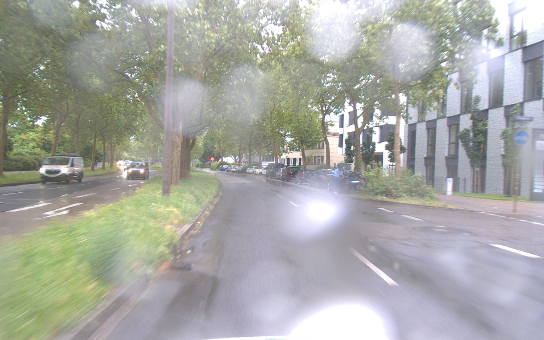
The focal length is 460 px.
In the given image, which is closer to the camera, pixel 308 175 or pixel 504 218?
pixel 504 218

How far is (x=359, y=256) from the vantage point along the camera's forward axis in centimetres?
805

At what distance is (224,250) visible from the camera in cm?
851

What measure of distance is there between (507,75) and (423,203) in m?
19.5

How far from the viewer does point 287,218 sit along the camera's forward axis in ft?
45.2

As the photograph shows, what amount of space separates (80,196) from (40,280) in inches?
673

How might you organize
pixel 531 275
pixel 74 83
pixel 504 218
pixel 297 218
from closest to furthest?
1. pixel 531 275
2. pixel 297 218
3. pixel 504 218
4. pixel 74 83

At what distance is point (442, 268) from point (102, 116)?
56.6m

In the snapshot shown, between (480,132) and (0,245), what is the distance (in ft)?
103

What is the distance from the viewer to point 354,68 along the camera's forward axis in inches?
1126

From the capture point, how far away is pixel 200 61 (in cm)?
2031

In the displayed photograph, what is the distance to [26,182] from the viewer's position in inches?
1272

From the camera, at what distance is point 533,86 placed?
39274 millimetres

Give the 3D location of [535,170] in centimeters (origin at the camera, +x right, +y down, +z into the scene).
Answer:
(1413, 18, 2492)

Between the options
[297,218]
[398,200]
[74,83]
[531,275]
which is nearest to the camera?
[531,275]

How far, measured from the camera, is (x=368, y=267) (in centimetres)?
717

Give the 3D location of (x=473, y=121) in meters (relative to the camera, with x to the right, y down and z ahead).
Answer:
(13.73, -3.04, 31.88)

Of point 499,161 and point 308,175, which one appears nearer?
point 499,161

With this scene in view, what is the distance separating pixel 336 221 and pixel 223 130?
6695 cm

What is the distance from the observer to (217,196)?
23.4 meters

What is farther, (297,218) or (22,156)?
(22,156)

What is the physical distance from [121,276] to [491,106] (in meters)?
36.4

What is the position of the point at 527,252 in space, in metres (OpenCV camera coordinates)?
(4.97, 1.61, 9.05)
